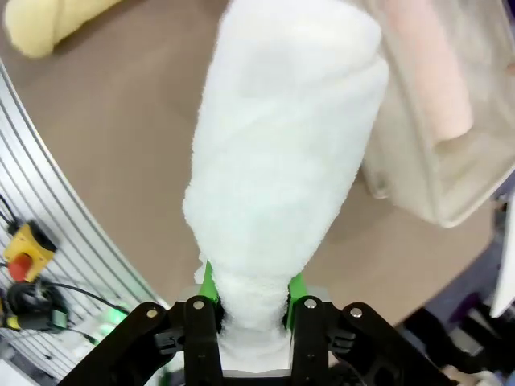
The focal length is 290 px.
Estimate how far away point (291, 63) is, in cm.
9.5
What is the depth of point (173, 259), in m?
0.346
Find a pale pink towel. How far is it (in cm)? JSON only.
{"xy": [426, 72], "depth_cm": 27.0}
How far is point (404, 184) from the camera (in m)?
0.290
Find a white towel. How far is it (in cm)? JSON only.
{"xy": [282, 161], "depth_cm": 10.2}
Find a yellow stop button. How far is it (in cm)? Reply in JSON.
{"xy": [24, 253], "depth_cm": 37.1}
